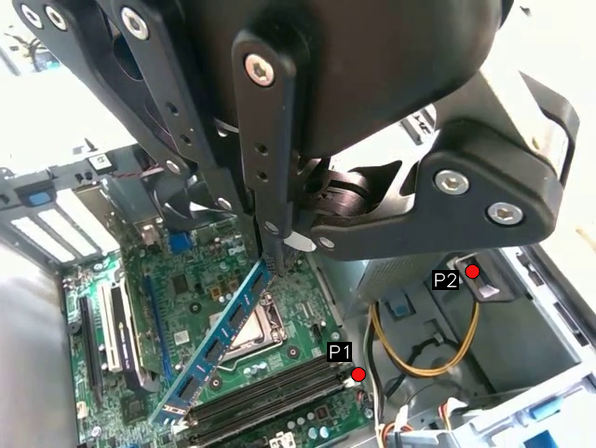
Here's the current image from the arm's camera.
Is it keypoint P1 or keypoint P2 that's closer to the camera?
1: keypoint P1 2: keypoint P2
2
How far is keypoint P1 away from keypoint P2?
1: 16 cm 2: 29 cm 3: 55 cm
1
